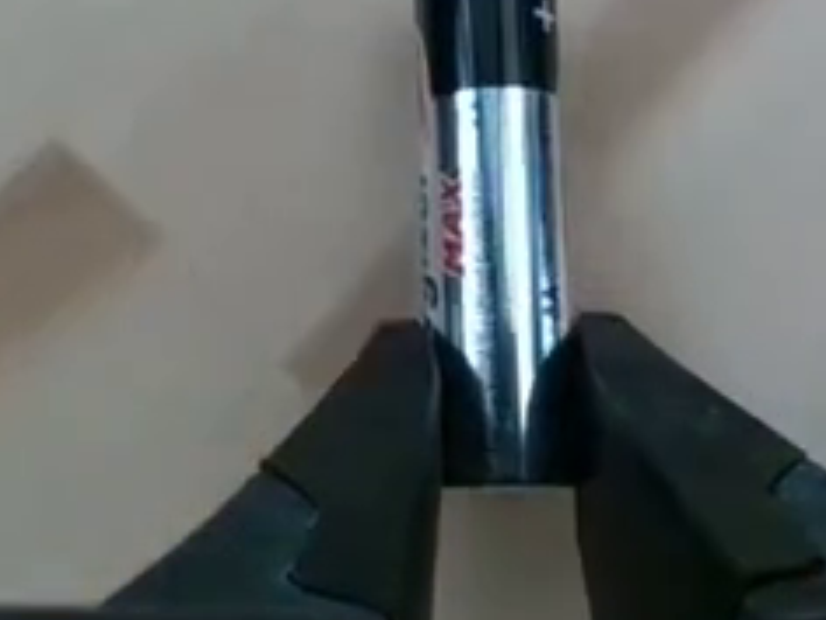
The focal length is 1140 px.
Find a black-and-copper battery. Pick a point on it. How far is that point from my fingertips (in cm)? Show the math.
Where the fingertips would meet: at (483, 376), depth ≈ 10.9 cm
Black-and-copper battery: at (491, 236), depth ≈ 10.4 cm
Forward = object depth − fingertip depth = 10.4 − 10.9 = -0.5 cm
Right of the fingertips ≈ 0.0 cm
Down from the fingertips ≈ -1.4 cm
Distance = √(forward² + right² + down²) = √((-0.5)² + 0.0² + (-1.4)²) = 1.5 cm
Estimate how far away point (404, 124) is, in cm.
12.5
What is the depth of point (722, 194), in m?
0.123
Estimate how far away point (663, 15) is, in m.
0.126
